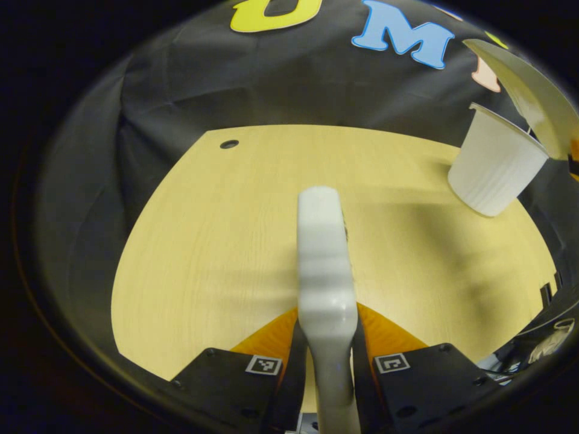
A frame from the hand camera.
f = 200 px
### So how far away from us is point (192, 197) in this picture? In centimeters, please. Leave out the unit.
39

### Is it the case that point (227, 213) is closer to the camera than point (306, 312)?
no

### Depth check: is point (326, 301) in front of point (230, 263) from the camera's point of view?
yes

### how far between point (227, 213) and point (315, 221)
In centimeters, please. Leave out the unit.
25

